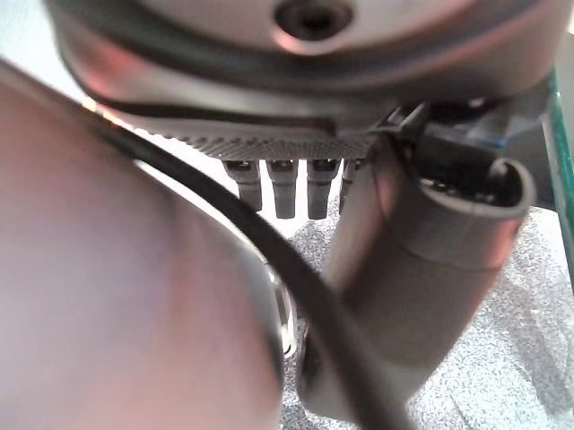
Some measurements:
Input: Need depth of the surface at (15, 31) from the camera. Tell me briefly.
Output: Roughly 53.4 cm.
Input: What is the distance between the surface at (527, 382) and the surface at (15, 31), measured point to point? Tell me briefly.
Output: Around 120.1 cm, point to point.
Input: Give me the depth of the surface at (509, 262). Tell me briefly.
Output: 51.9 cm, roughly.
